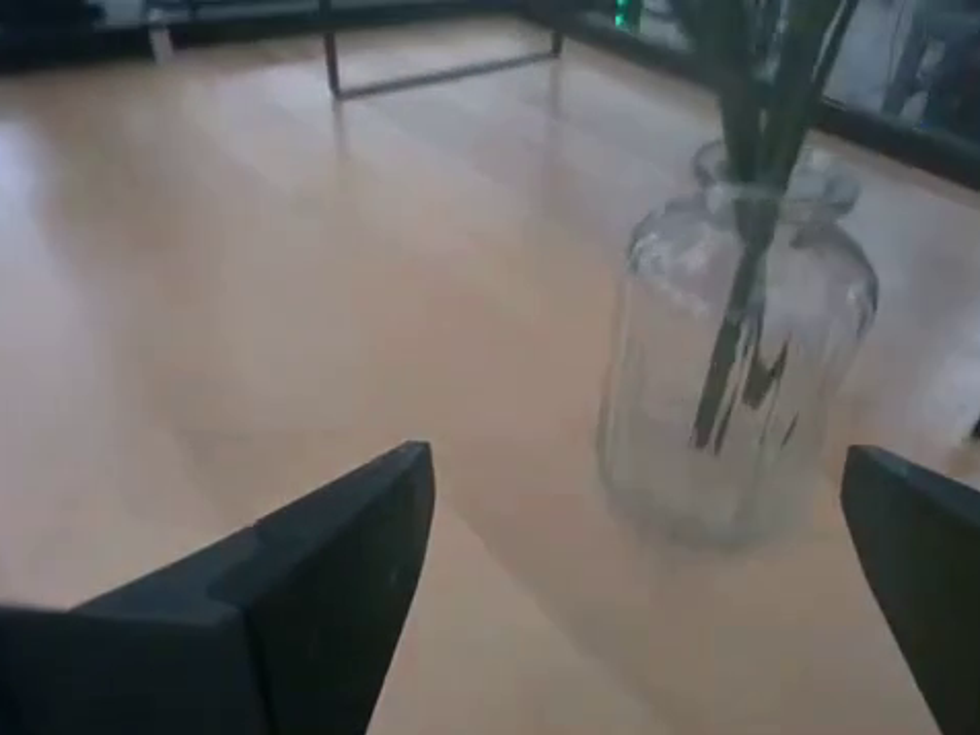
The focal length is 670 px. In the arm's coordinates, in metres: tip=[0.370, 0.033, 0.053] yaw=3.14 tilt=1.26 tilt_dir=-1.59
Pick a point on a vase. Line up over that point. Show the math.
Vase: at (736, 361)
Spot straight below the gripper: (612, 691)
Gap right in the picture ~ 0.025 m
Gap up in the picture ~ 0.044 m
Picture right, in the arm's axes = (cos(yaw), sin(yaw)) = (cos(3.14), sin(3.14)) = (-1.000, 0.002)
Picture up, in the arm's axes = (-sin(yaw), cos(yaw)) = (-0.002, -1.000)
Move = gap right * picture right + gap up * picture up = 0.025 * (-1.000, 0.002) + 0.044 * (-0.002, -1.000) = (-0.025, -0.044) m
New position = tip + move = (0.370, 0.033) + (-0.025, -0.044) = (0.345, -0.011) m
Distance to move = sqrt((-0.025)**2 + (-0.044)**2) = 0.051 m
Lined up before the move (within 0.02 m)? 0.051 >= 0.02, so no
